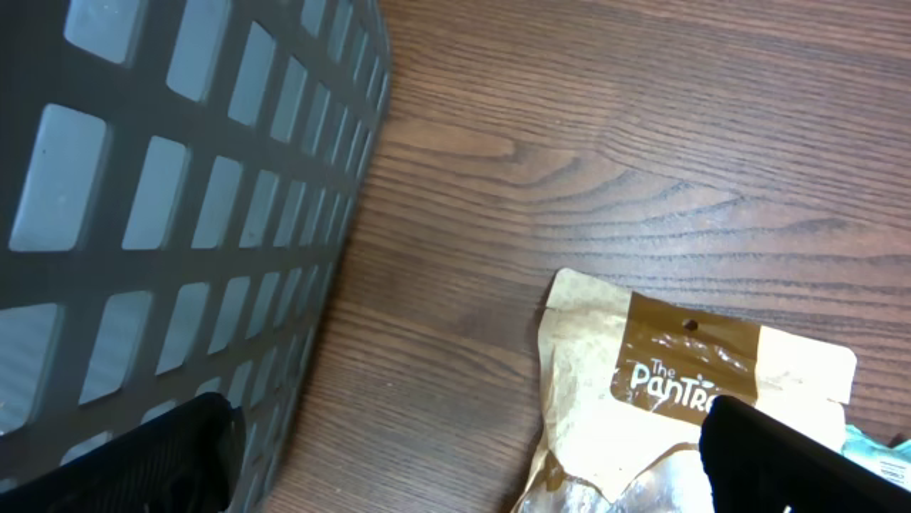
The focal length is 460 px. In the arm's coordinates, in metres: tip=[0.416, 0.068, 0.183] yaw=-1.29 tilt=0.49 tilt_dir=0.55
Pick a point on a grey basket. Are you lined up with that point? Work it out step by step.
Grey basket: at (194, 107)
Where the gripper would land: (498, 319)
Offset right in the picture ≈ -0.065 m
Offset up in the picture ≈ 0.070 m
Picture right, in the arm's axes = (cos(yaw), sin(yaw)) = (cos(-1.29), sin(-1.29)) = (0.277, -0.961)
Picture up, in the arm's axes = (-sin(yaw), cos(yaw)) = (0.961, 0.277)
Move = offset right × picture right + offset up × picture up = -0.065 × (0.277, -0.961) + 0.070 × (0.961, 0.277) = (0.049, 0.082) m
New position = tip + move = (0.416, 0.068) + (0.049, 0.082) = (0.465, 0.150) m
Length of the move = √(0.049² + 0.082²) = 0.096 m
Lined up (within 0.02 m)? 0.096 ≥ 0.02, so no
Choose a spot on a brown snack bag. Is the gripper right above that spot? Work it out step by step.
Brown snack bag: at (644, 356)
Where the gripper would land: (498, 319)
Offset right in the picture ≈ 0.078 m
Offset up in the picture ≈ -0.015 m
Picture right, in the arm's axes = (cos(yaw), sin(yaw)) = (cos(-1.29), sin(-1.29)) = (0.277, -0.961)
Picture up, in the arm's axes = (-sin(yaw), cos(yaw)) = (0.961, 0.277)
Move = offset right × picture right + offset up × picture up = 0.078 × (0.277, -0.961) + (-0.015) × (0.961, 0.277) = (0.007, -0.079) m
New position = tip + move = (0.416, 0.068) + (0.007, -0.079) = (0.423, -0.011) m
Length of the move = √(0.007² + (-0.079)²) = 0.079 m
Lined up (within 0.02 m)? 0.079 ≥ 0.02, so no
